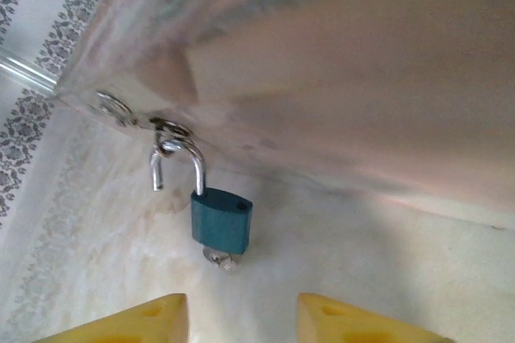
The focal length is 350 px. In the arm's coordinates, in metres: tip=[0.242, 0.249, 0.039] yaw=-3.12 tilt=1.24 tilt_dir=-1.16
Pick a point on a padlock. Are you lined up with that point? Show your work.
Padlock: pixel (220, 219)
Where the gripper would land if lowered straight down: (318, 327)
Offset right in the image ≈ -0.020 m
Offset up in the image ≈ 0.038 m
Image right, in the arm's axes = (cos(yaw), sin(yaw)) = (cos(-3.12), sin(-3.12)) = (-1.000, -0.022)
Image up, in the arm's axes = (-sin(yaw), cos(yaw)) = (0.022, -1.000)
Move = offset right * image right + offset up * image up = -0.020 * (-1.000, -0.022) + 0.038 * (0.022, -1.000) = (0.021, -0.038) m
Target = tip + move = (0.242, 0.249) + (0.021, -0.038) = (0.263, 0.211) m
Length of the move = sqrt(0.021^2 + (-0.038)^2) = 0.043 m
Lined up (within 0.02 m)? 0.043 >= 0.02, so no
